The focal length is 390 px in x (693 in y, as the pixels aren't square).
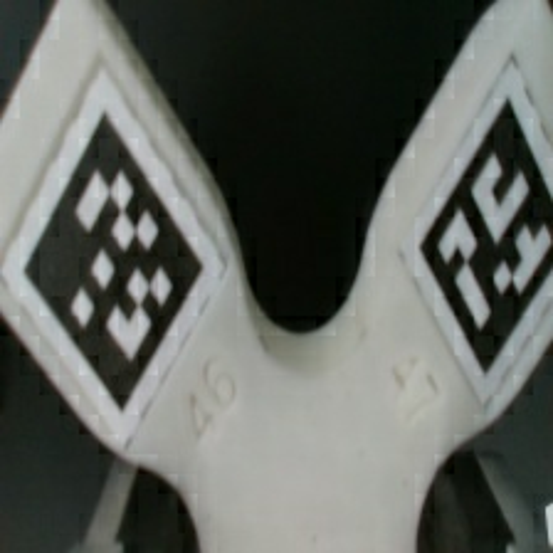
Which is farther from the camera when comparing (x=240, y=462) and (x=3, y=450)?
(x=3, y=450)

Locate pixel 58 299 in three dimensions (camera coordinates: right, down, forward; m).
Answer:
(-0.035, 0.002, 0.061)

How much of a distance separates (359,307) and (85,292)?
46 millimetres

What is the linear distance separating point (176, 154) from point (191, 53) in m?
0.041

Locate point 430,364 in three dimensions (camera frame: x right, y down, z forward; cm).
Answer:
(2.6, 0.9, 6.9)

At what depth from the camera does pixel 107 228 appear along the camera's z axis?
60 millimetres

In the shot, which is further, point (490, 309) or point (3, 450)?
point (3, 450)

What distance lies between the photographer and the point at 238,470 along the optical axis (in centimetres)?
6.8

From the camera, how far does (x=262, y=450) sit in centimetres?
6.8

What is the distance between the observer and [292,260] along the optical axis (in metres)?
0.105

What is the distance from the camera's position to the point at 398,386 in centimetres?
6.9

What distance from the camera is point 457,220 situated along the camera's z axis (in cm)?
6.6

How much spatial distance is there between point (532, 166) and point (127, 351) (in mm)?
69

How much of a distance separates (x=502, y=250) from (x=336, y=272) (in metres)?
0.045

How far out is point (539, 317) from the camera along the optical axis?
0.229ft

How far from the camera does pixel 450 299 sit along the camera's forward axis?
6.7 cm

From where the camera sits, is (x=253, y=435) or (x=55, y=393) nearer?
(x=253, y=435)

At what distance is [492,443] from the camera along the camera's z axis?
11.9 centimetres

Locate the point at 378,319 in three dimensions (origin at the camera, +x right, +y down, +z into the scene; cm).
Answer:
(1.7, 0.5, 6.7)

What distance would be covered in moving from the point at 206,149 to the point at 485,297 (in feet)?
0.217
